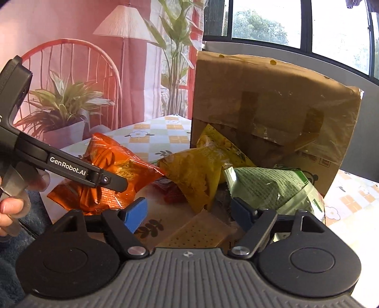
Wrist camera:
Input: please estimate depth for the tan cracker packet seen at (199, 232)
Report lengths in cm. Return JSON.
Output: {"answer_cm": 19.9}
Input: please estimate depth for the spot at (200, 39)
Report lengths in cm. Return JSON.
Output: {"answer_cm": 76.9}
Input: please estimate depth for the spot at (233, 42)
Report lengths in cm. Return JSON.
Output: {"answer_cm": 133.8}
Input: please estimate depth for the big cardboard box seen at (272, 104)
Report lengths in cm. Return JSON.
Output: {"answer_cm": 24.3}
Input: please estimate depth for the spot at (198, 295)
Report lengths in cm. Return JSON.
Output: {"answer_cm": 3.7}
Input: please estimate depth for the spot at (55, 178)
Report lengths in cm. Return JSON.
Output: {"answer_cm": 28.2}
